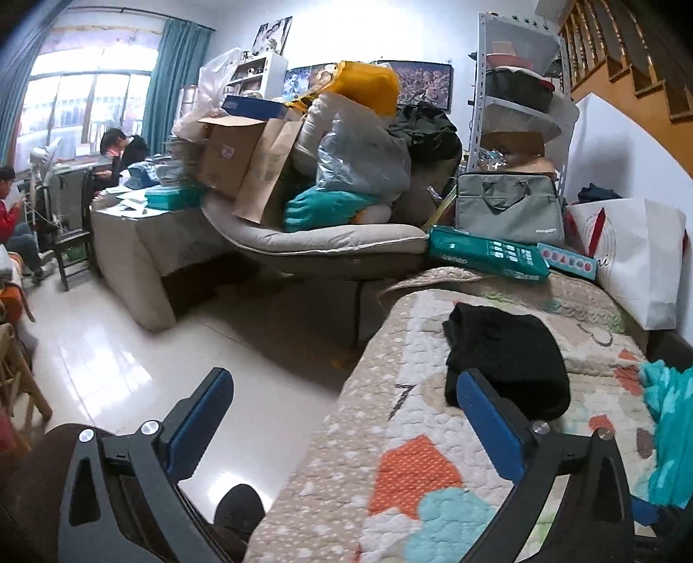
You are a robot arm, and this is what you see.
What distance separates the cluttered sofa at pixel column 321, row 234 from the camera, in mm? 623 mm
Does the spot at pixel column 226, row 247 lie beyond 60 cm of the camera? yep
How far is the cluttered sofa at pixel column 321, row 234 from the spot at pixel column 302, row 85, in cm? 247 cm
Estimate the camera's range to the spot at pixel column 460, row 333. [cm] 33 cm
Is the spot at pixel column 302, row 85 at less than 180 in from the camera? yep
